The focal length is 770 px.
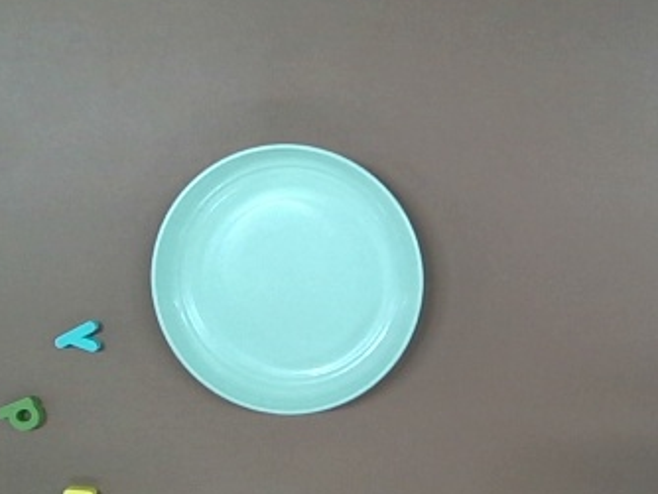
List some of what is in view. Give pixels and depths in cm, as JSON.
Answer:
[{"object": "green plate", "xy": [288, 276], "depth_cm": 57.9}]

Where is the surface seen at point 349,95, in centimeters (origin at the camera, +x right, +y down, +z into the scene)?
(1.7, -11.1, 57.0)

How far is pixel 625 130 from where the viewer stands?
1.794ft

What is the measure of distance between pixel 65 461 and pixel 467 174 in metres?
0.386

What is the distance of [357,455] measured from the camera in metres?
0.588

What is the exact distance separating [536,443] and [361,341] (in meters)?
0.158

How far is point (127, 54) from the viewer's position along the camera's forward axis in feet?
1.932

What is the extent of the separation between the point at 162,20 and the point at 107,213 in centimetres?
14.9

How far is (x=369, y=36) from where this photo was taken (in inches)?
22.29

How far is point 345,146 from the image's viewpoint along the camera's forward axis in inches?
22.57

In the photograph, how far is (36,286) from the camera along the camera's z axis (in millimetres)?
610

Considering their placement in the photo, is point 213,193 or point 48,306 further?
point 48,306

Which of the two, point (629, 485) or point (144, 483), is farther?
point (144, 483)

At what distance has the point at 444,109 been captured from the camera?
0.563m

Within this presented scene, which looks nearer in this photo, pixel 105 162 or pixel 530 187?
pixel 530 187

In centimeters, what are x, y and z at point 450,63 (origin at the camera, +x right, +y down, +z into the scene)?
(9.0, -13.4, 56.0)

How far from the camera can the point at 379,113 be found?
56.9cm

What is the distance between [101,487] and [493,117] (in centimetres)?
41.9
